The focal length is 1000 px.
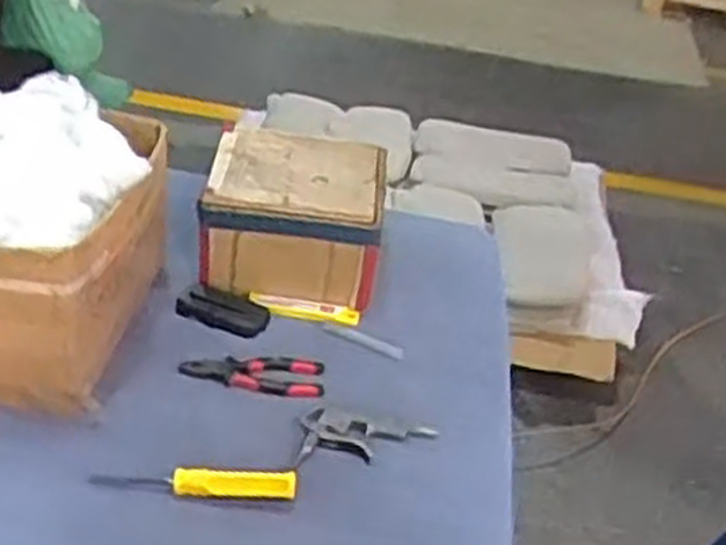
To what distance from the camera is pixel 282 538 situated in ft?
3.021

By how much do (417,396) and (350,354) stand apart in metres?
0.095

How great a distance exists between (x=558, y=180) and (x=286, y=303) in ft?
5.529

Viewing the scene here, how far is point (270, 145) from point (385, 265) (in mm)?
220

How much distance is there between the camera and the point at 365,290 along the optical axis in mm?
1214

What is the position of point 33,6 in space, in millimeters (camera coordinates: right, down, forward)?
(-868, -700, 2613)

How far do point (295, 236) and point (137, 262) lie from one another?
18.9cm

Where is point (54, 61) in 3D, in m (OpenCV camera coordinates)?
(-0.852, -0.583, 2.748)

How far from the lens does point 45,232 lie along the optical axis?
39.13 inches

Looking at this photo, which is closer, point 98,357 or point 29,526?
point 29,526

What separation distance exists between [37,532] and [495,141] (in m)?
2.043

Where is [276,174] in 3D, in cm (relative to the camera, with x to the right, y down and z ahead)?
(-10.6, -12.1, 123.7)

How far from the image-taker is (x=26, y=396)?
1.013m

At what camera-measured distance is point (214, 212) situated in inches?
45.98

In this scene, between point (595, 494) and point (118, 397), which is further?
point (595, 494)

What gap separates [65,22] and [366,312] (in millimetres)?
1887

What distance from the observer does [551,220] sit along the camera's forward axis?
2632 mm

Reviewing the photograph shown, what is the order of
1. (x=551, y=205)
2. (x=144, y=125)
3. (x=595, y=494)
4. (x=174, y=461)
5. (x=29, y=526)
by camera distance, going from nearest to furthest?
(x=29, y=526), (x=174, y=461), (x=144, y=125), (x=595, y=494), (x=551, y=205)

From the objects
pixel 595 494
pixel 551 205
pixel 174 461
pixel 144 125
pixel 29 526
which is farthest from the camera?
pixel 551 205

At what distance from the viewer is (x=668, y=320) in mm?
2508

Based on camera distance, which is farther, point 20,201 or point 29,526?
point 20,201

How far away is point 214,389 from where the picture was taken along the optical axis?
3.523 ft

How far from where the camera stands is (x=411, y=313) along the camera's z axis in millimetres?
1213
